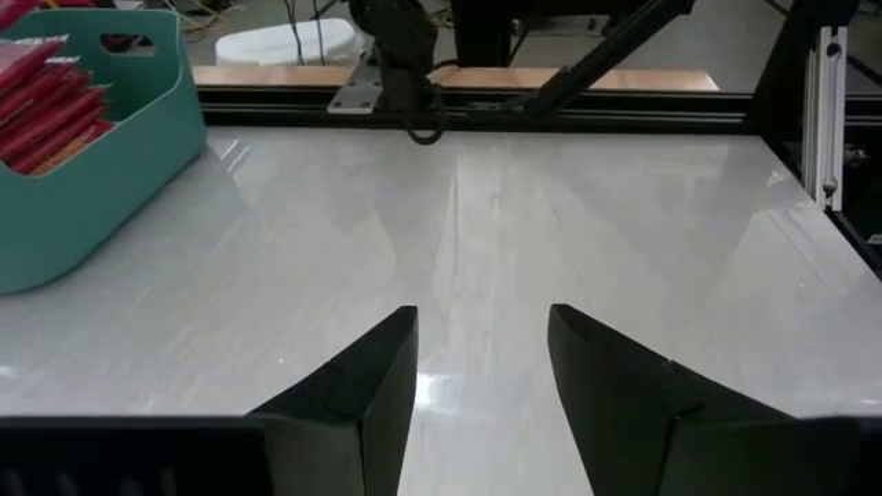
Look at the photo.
Depth aside, aligning with the red popcorn bag at 22,164 needs a move of 33 centimeters left and 0 centimeters up.
The photo places the red popcorn bag at 22,164 at a depth of 33 centimeters.
In the pointing direction, the distance still to close between the jaws and the basket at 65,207 is 20 centimeters.
In this image, the basket sits on the gripper's left.
